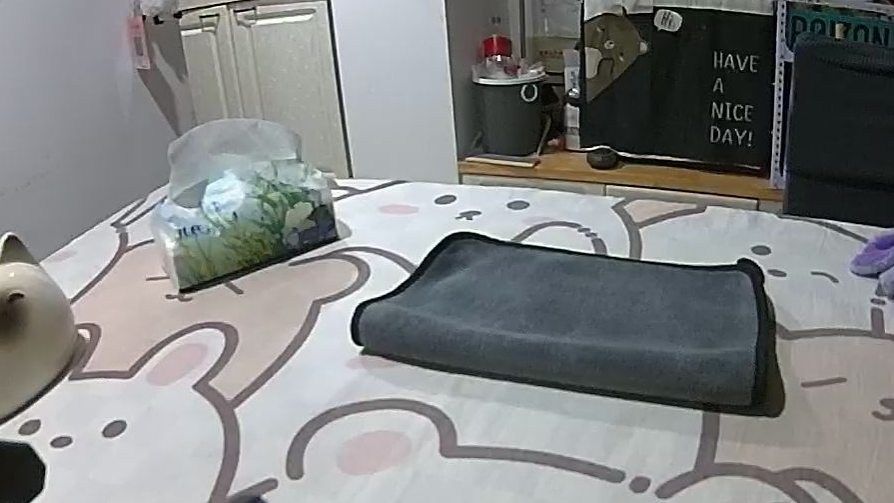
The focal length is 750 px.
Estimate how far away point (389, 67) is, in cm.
237.0
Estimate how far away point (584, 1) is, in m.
2.155
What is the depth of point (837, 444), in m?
0.440
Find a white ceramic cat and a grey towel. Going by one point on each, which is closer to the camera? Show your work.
White ceramic cat: at (4, 322), depth ~ 49.0 cm
Grey towel: at (497, 309), depth ~ 58.1 cm
Depths: 49.0 < 58.1
Closer to the camera: white ceramic cat
